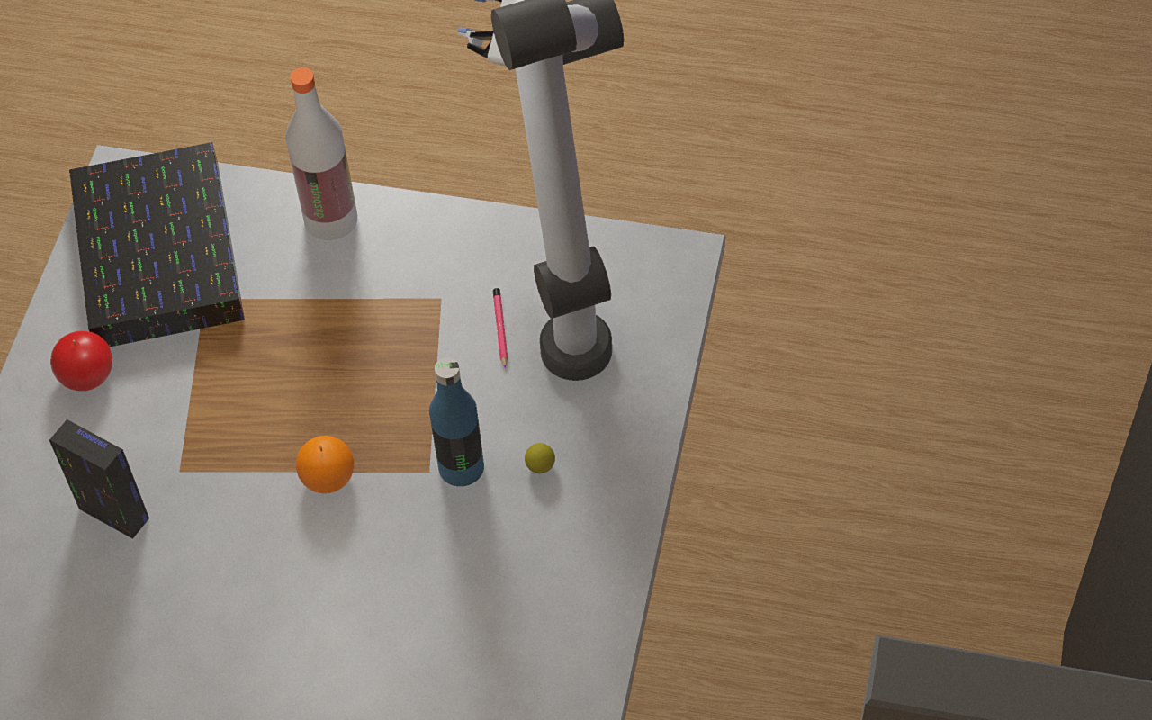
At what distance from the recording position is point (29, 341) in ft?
9.83

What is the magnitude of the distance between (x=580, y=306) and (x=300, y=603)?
51.7cm

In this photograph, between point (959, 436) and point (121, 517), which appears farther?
point (959, 436)

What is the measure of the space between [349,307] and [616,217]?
3.232ft

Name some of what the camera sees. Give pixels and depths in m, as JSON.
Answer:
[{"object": "pencil", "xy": [500, 326], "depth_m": 2.972}]

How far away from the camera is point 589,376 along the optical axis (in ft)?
9.59

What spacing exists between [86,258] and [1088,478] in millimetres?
1636

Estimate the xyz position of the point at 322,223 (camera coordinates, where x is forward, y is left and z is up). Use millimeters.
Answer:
(3045, 351, 189)

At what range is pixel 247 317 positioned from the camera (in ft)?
9.86

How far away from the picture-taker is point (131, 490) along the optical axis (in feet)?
9.04

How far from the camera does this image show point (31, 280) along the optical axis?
386.5 centimetres

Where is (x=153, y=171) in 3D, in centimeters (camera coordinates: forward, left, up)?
(309.2, 59.5, 26.6)

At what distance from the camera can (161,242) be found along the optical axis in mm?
3021

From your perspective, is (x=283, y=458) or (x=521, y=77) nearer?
(x=521, y=77)

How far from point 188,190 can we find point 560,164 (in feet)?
2.18

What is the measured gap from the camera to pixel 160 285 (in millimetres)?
2979

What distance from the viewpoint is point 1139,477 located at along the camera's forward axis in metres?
2.73
